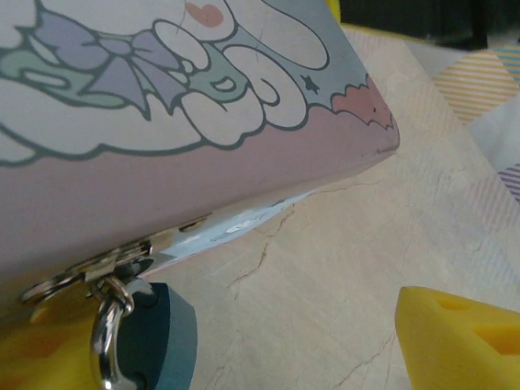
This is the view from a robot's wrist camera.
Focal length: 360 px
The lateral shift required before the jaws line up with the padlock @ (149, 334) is 27mm left.
